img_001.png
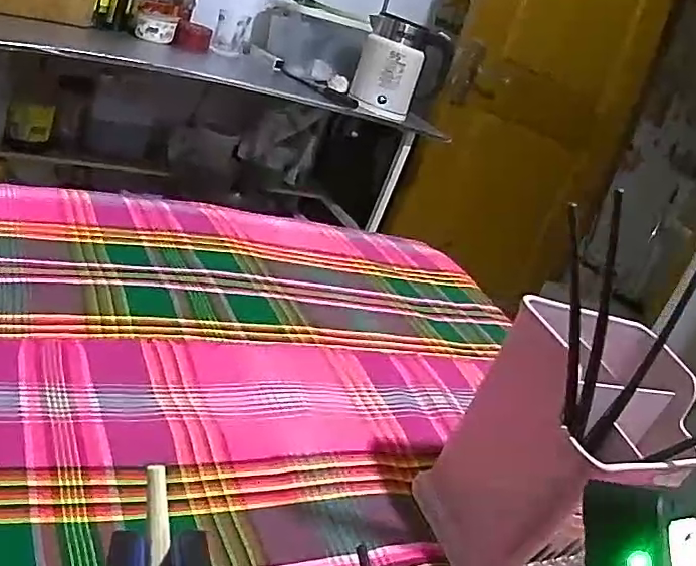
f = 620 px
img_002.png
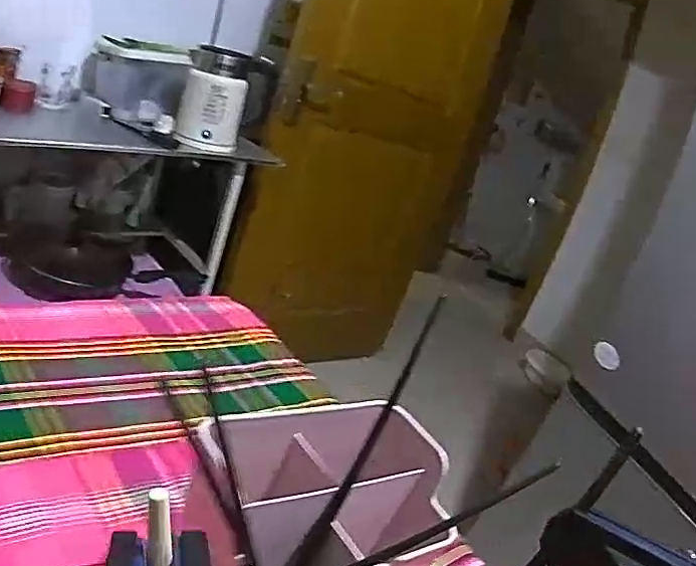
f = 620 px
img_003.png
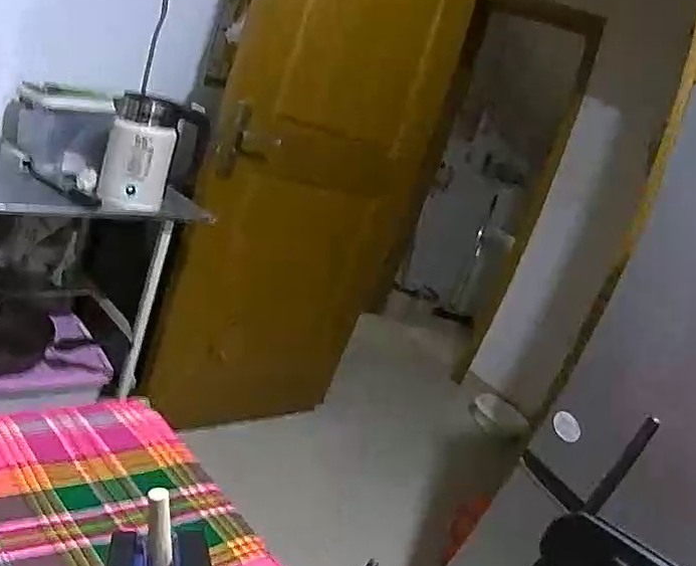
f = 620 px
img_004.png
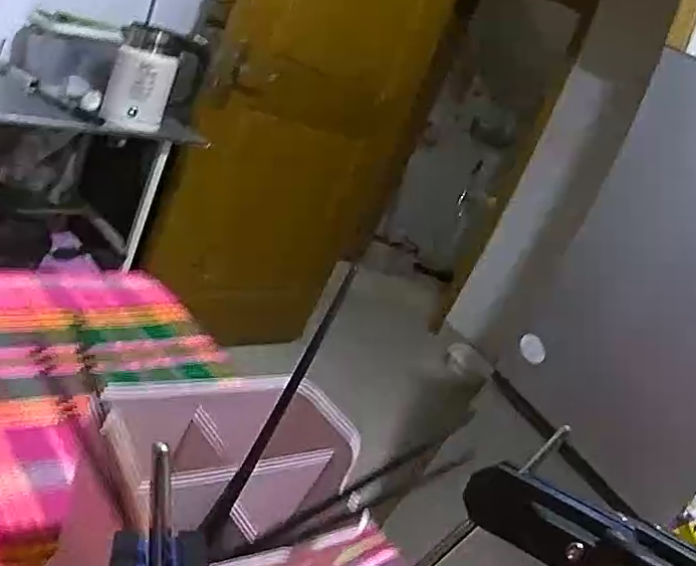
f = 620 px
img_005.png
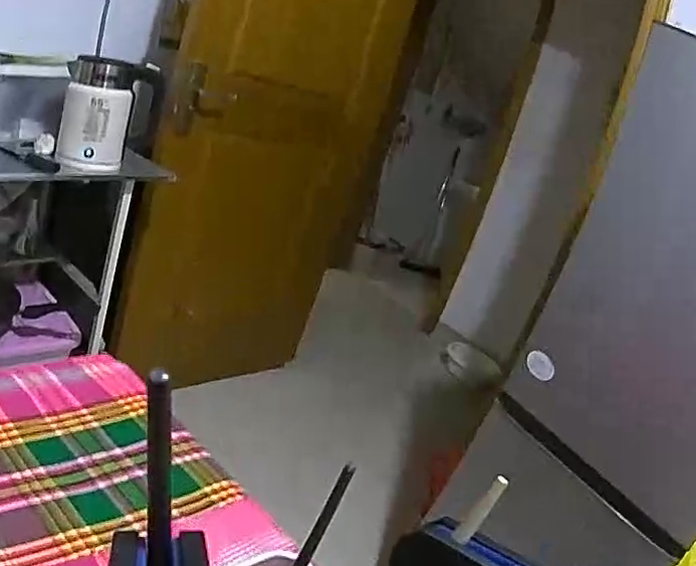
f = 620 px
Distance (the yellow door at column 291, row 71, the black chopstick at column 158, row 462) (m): 1.65
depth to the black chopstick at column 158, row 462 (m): 0.11
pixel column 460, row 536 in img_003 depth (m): 1.86
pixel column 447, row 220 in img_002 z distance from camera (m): 3.60
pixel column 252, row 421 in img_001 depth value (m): 0.36
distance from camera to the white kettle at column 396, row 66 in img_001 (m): 1.37
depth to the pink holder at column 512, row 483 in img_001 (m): 0.31
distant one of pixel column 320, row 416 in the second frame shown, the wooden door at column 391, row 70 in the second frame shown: wooden door at column 391, row 70 in the second frame shown
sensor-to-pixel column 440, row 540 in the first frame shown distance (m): 0.34
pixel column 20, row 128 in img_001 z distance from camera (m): 1.32
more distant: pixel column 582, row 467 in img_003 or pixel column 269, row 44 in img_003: pixel column 269, row 44 in img_003
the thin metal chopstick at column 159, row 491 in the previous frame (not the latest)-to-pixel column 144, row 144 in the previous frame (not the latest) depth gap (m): 1.40
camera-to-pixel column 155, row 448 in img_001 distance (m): 0.30
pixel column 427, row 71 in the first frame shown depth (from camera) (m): 1.44
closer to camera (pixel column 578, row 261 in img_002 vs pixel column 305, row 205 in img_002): pixel column 305, row 205 in img_002
